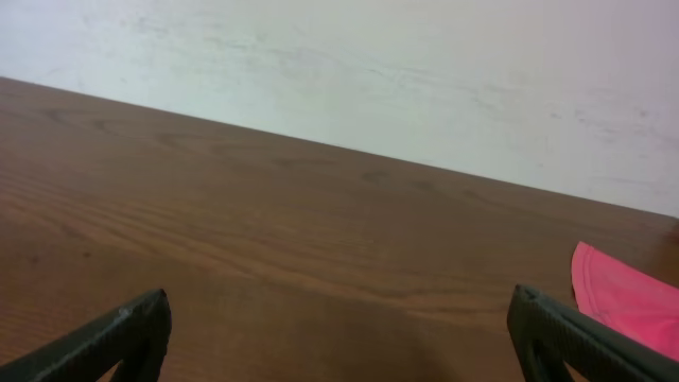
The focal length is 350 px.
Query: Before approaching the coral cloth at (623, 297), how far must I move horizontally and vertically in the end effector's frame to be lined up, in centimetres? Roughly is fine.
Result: Right 32cm / down 20cm
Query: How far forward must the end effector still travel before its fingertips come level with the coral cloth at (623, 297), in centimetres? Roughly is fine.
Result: Approx. 23cm
